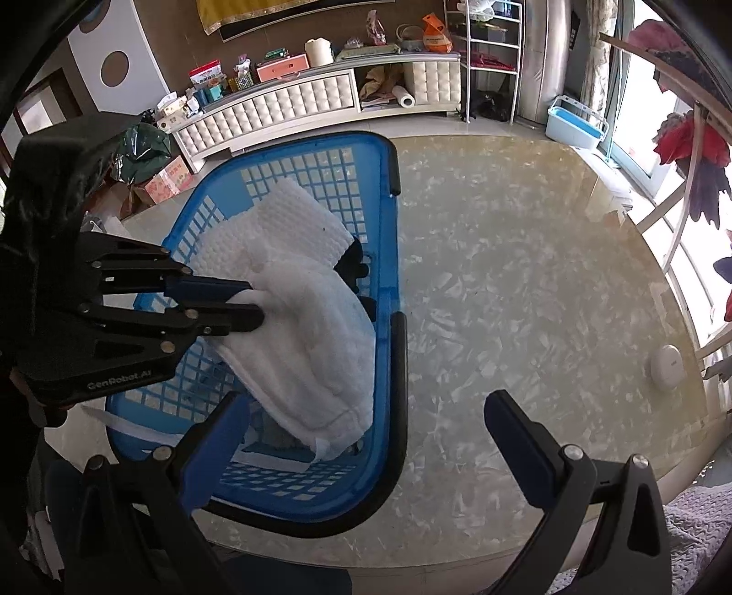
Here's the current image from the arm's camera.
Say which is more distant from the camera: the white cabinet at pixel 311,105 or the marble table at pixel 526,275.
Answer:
The white cabinet
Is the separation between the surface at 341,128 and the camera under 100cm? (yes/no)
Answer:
No
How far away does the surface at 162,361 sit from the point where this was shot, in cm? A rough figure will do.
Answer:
10cm
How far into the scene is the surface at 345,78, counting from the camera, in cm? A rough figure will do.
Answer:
112cm
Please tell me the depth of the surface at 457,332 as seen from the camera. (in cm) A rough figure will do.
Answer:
25cm
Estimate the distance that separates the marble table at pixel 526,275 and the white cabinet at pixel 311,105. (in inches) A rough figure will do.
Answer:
62in
